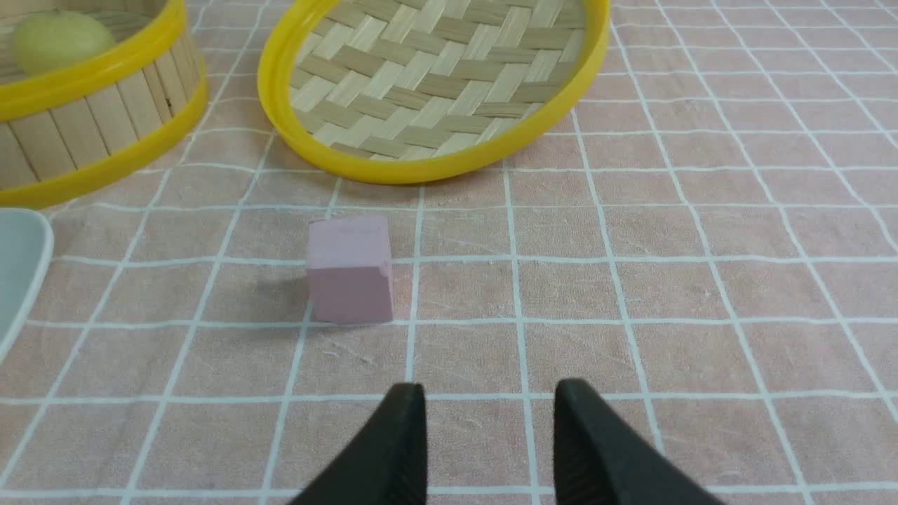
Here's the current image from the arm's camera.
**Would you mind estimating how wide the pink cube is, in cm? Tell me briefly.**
Edge to edge, the pink cube spans 3.5 cm.

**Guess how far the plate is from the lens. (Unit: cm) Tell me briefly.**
The distance between the lens and the plate is 29.7 cm.

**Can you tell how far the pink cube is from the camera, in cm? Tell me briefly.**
The pink cube sits 26.5 cm from the camera.

